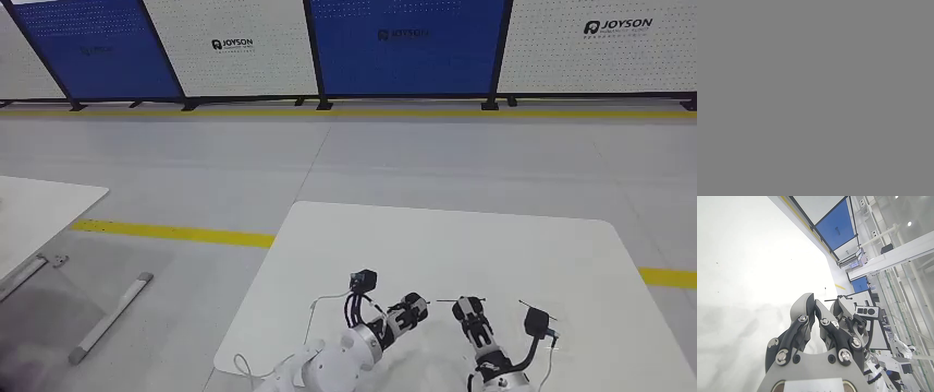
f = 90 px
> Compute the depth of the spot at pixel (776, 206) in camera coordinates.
0.320 m.
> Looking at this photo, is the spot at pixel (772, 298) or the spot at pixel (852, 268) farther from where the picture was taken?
The spot at pixel (852, 268).
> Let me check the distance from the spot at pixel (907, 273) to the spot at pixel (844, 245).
2.634 m.
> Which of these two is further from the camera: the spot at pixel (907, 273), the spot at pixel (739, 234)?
The spot at pixel (907, 273).
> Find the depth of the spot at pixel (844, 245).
3.060 m.
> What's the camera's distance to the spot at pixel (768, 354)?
0.065 m.
